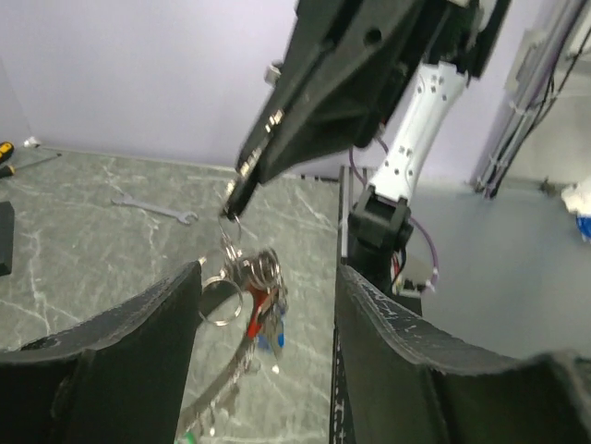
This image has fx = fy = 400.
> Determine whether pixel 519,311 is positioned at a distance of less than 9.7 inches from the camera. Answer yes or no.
No.
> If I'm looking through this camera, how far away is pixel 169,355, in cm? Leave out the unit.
10.4
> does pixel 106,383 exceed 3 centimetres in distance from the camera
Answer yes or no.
Yes.
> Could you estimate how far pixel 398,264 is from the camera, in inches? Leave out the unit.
26.0
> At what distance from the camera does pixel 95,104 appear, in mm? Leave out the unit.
828
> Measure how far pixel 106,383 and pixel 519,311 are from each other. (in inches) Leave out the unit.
26.5
